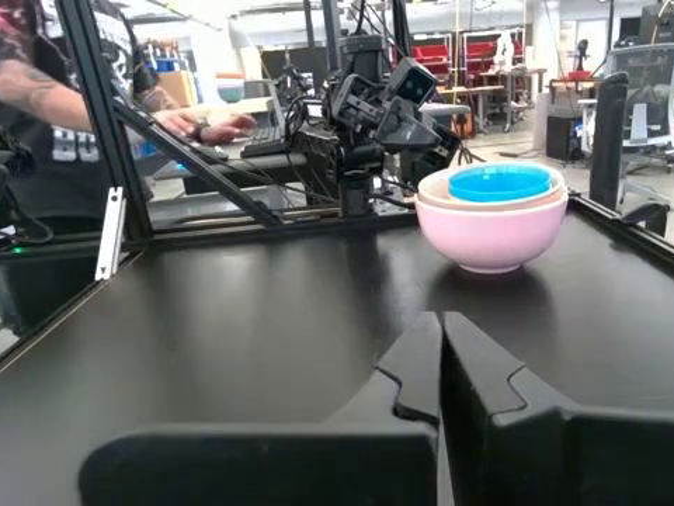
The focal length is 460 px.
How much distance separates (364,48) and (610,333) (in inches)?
18.57

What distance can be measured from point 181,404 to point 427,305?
0.852ft

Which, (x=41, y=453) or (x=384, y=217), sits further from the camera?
(x=384, y=217)

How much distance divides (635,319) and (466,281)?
0.18 metres

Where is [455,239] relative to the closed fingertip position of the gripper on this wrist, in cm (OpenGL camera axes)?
(11.3, 3.4, -39.6)

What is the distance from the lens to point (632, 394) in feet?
1.05

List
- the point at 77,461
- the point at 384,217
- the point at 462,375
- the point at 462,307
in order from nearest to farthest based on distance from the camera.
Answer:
the point at 462,375, the point at 77,461, the point at 462,307, the point at 384,217

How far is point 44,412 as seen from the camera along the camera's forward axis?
400 millimetres

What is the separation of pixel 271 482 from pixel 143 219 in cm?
78.2

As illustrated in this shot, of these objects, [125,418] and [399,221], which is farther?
[399,221]

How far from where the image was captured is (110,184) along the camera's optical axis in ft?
2.32

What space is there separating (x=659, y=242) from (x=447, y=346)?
0.60 meters

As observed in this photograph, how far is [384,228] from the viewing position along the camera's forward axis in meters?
0.76

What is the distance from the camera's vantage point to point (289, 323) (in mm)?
491

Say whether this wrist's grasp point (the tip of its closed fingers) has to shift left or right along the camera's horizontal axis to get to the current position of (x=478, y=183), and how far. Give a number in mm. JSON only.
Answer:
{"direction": "right", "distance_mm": 162}

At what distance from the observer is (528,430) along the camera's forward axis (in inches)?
1.89

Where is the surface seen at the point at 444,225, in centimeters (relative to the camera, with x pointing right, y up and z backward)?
(12.1, 3.1, -50.0)

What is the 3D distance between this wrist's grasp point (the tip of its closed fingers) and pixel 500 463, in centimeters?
5.3

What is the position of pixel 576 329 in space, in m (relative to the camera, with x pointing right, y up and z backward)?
(0.229, -0.073, -0.413)

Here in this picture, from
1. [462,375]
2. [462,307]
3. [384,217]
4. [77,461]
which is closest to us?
[462,375]

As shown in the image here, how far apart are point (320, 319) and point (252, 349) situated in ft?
0.26

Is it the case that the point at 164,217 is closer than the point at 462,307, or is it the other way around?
the point at 462,307

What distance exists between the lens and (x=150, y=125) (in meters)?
0.69

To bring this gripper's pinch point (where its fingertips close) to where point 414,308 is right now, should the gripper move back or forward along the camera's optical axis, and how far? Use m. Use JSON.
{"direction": "forward", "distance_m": 0.383}

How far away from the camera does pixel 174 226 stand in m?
0.80

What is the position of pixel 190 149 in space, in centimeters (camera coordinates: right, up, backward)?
(-22.3, 15.8, -72.2)

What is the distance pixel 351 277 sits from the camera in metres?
0.59
